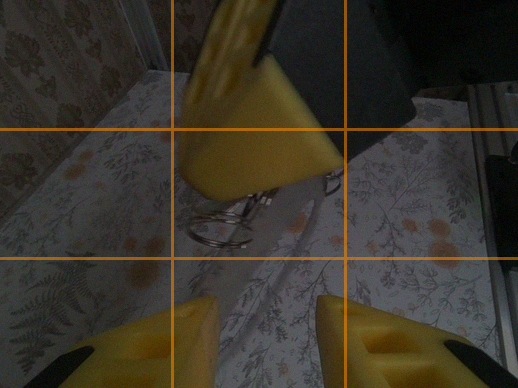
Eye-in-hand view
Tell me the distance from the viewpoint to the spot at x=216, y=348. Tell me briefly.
Approximately 0.090 meters.
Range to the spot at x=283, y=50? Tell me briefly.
Somewhere near 0.068 meters.
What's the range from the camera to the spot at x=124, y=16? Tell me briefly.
0.712 meters from the camera.
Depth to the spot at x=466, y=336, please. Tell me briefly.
About 0.348 meters.
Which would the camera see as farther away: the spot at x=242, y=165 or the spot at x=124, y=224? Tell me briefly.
The spot at x=124, y=224 is further.
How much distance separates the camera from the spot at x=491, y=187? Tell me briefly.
Estimated at 0.461 meters.
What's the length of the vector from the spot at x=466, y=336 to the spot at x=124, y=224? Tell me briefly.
Roughly 0.473 meters in a straight line.
